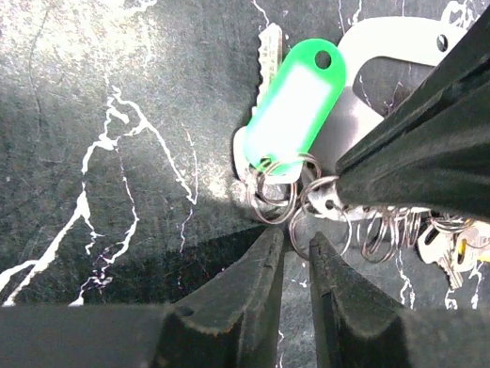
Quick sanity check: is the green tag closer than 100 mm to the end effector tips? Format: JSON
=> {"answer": true}
